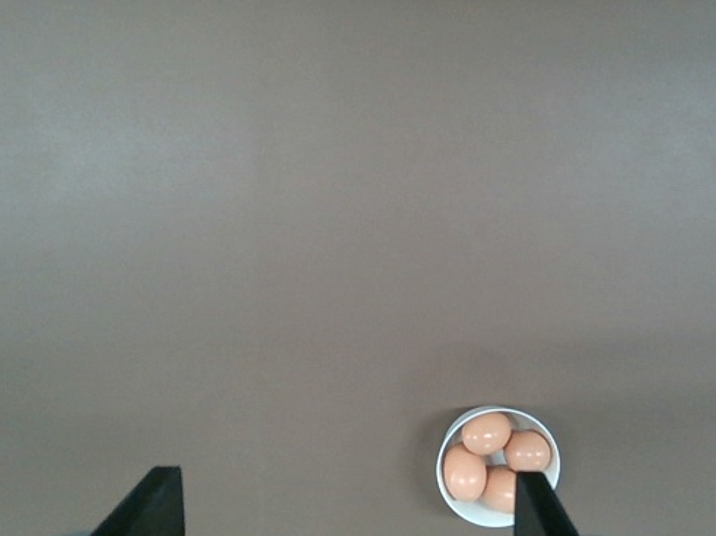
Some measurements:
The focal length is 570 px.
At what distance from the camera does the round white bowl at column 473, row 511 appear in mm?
537mm

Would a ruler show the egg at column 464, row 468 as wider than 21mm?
Yes

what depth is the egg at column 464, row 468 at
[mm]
532mm

